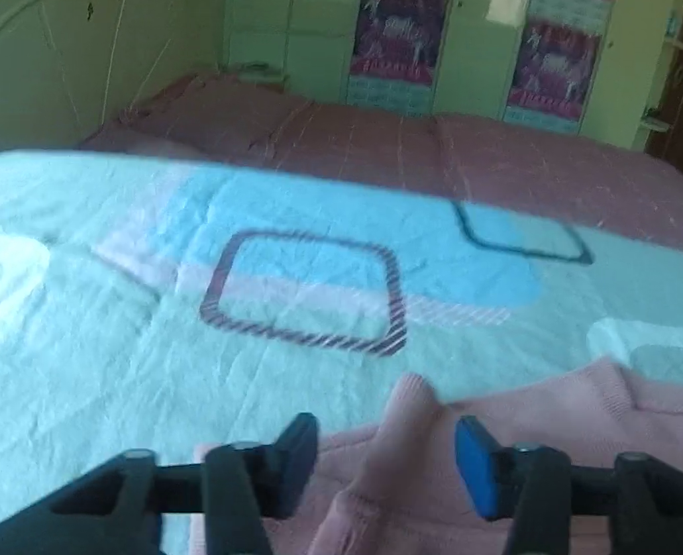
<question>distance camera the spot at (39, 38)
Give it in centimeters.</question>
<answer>I'd estimate 78.4 centimeters.</answer>
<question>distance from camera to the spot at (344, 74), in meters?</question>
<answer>2.147 meters, roughly.</answer>
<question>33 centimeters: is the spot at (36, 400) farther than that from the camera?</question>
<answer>No</answer>
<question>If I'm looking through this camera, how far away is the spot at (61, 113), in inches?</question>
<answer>I'd say 37.0 inches.</answer>
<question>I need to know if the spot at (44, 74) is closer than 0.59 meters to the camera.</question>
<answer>No</answer>
